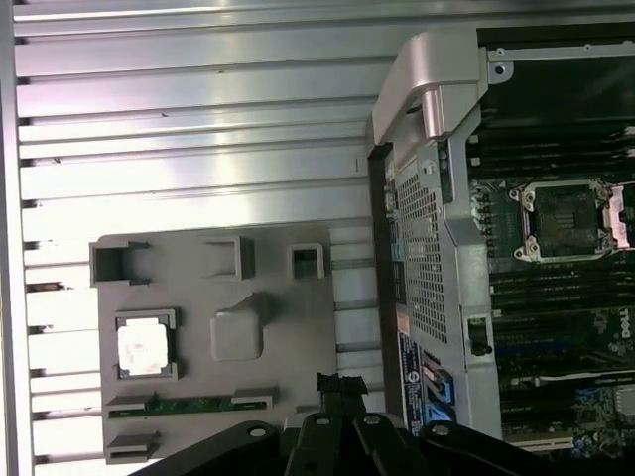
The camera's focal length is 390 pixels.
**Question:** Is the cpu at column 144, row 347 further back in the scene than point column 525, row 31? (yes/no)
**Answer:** Yes.

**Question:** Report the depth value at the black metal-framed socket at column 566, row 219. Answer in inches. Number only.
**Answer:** 14.3

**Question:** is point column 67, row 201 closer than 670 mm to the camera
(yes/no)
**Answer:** Yes.

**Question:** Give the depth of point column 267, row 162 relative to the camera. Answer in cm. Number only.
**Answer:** 37.7

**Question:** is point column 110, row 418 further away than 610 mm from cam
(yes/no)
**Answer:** No.

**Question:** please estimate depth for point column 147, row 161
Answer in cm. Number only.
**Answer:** 37.3

